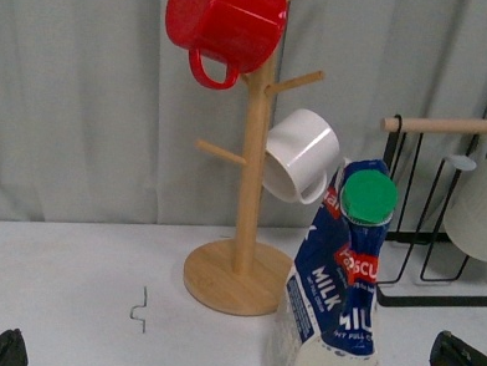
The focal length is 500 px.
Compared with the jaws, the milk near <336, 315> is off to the right.
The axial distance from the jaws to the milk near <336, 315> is 16 centimeters.
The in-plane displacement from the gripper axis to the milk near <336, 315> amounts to 9 centimeters right and 13 centimeters down.
